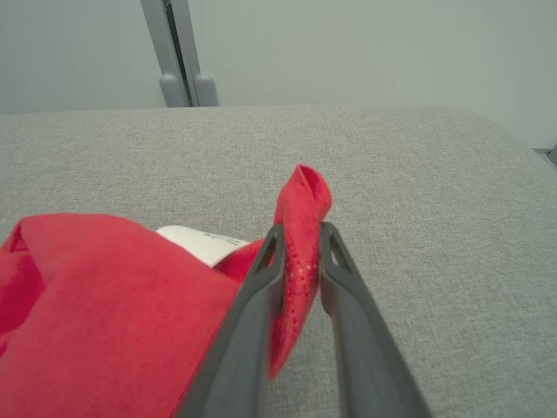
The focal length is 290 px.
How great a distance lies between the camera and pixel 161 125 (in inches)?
10.57

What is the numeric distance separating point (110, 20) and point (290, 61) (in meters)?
0.338

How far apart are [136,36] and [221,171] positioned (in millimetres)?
492

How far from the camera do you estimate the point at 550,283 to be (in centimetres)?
16.7

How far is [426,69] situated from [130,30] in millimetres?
598

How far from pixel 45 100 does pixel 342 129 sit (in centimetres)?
67.9

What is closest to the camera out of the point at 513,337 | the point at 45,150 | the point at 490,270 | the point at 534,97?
the point at 513,337

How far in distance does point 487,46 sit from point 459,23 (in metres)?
0.089

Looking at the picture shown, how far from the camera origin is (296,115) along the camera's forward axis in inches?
11.19

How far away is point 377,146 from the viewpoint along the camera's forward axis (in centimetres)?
24.9

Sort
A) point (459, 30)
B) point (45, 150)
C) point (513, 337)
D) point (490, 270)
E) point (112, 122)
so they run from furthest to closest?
point (459, 30) > point (112, 122) > point (45, 150) > point (490, 270) > point (513, 337)

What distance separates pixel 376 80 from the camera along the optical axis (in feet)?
2.021

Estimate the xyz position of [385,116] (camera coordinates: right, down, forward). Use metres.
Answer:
(0.111, -0.096, 0.292)

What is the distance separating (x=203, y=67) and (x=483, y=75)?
1.998 feet

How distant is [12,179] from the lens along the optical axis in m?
0.210

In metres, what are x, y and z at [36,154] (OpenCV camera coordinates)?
(-0.194, -0.044, 0.233)

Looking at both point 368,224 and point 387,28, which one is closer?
point 368,224

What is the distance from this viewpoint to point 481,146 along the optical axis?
262 mm

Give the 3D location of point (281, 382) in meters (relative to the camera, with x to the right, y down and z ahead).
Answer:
(0.001, 0.079, 0.129)

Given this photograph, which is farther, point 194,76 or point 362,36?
point 194,76

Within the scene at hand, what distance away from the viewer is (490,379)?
13.1 centimetres

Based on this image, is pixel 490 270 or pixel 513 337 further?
pixel 490 270

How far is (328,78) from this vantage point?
611 mm
